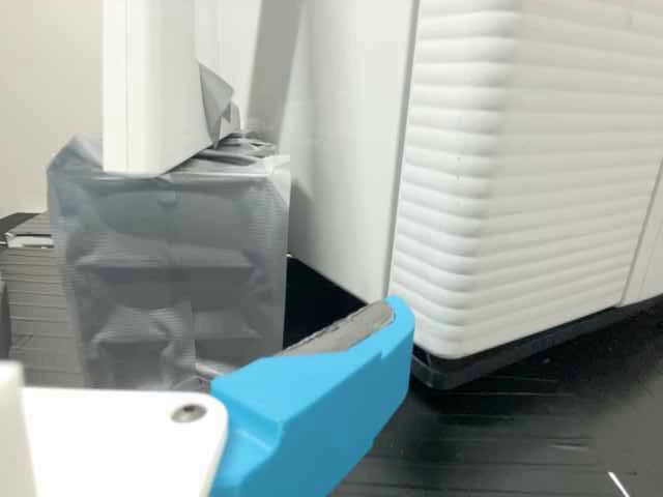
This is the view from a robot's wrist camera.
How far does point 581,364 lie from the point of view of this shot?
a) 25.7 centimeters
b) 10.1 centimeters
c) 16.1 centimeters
a) 25.7 centimeters
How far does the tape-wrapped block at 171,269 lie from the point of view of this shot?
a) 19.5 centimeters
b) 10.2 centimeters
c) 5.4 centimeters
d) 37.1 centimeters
a) 19.5 centimeters
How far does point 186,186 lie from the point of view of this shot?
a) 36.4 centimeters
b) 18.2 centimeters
b) 18.2 centimeters
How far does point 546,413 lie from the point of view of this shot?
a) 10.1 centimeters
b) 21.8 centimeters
b) 21.8 centimeters
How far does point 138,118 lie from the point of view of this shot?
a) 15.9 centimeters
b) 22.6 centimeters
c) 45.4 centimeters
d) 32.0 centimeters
a) 15.9 centimeters
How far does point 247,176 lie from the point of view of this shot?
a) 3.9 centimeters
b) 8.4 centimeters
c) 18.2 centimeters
c) 18.2 centimeters
